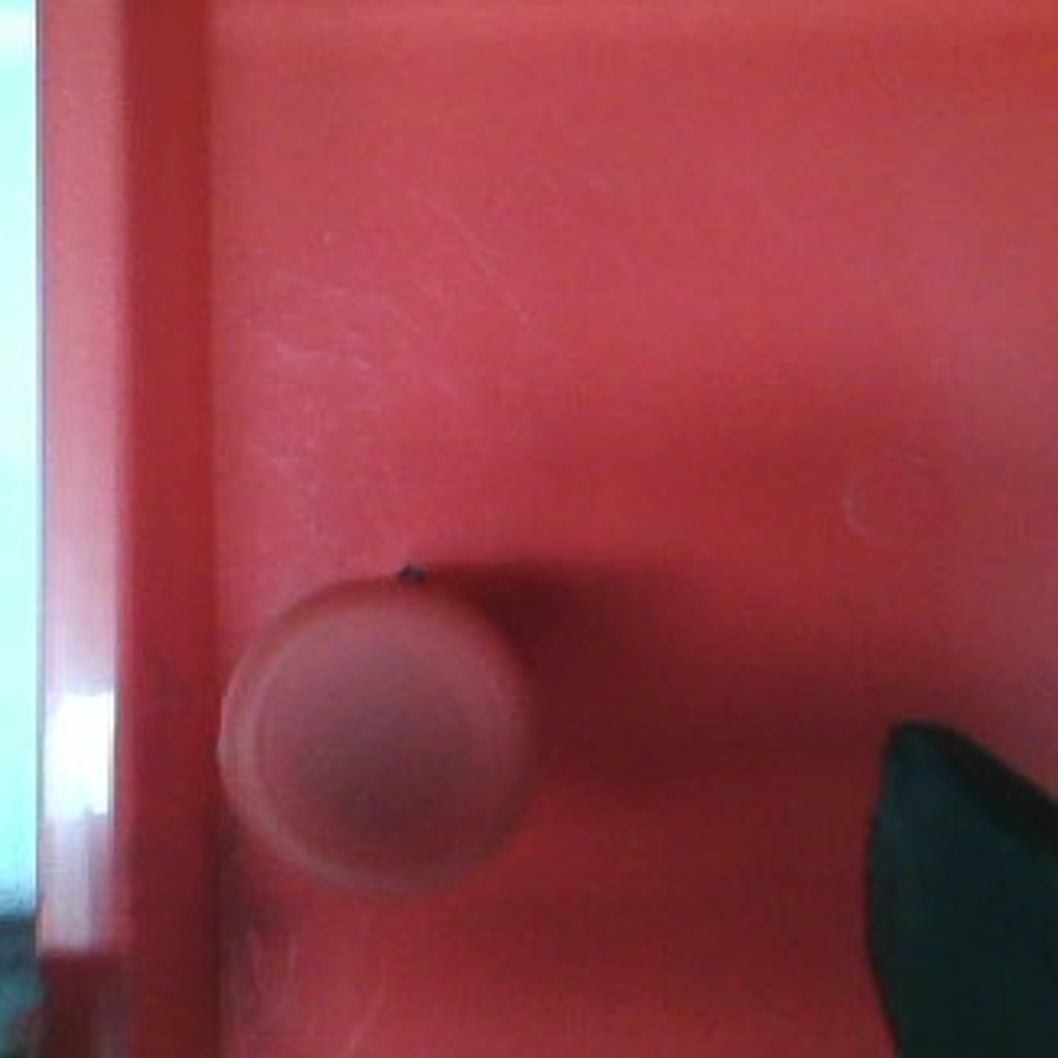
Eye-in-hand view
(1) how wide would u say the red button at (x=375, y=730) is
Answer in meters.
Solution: approx. 0.036 meters
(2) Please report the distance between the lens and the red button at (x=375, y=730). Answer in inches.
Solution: approx. 7.4 inches
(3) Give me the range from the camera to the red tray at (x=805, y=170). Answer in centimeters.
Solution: approx. 27.4 centimeters
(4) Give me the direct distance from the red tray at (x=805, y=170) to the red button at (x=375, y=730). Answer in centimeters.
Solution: approx. 13.8 centimeters
